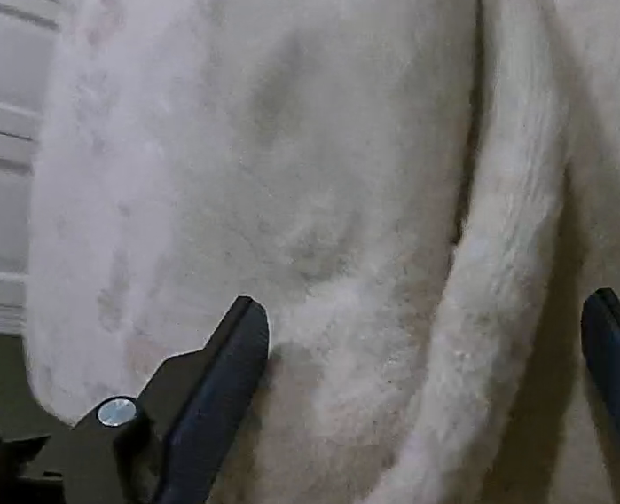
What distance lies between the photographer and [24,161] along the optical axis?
1.263 meters

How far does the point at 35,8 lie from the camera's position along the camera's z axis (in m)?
1.251

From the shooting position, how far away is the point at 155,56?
42.4cm

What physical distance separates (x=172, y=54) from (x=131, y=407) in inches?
14.38

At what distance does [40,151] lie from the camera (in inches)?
26.75

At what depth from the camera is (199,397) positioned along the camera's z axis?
3.73 inches

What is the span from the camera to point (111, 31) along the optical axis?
20.74 inches

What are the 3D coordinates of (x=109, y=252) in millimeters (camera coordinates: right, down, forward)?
(-170, 5, 442)

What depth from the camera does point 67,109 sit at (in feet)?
1.958

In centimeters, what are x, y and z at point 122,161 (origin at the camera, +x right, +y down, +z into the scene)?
(-16.1, -7.1, 44.3)

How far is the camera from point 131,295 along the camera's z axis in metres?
0.400

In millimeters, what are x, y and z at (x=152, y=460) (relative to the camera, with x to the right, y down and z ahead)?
(-26, 33, 80)

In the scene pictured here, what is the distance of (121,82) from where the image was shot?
0.474m
